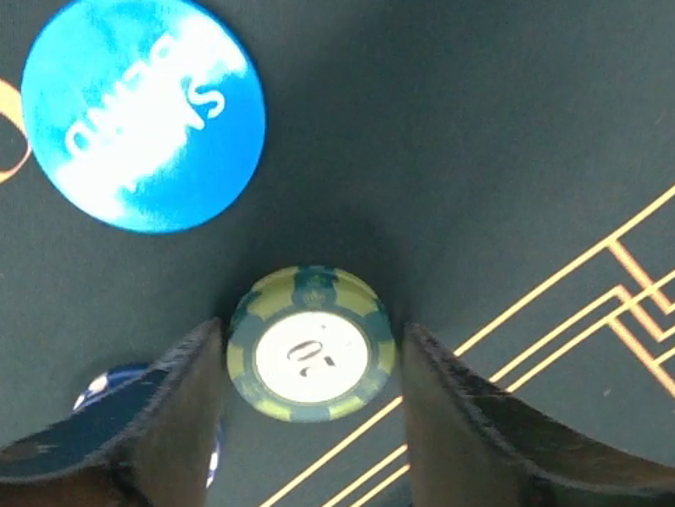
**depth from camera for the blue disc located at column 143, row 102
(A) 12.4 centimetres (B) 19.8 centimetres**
(A) 12.4 centimetres

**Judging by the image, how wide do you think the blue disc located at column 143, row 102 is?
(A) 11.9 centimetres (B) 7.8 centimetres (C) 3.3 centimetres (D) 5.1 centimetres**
(D) 5.1 centimetres

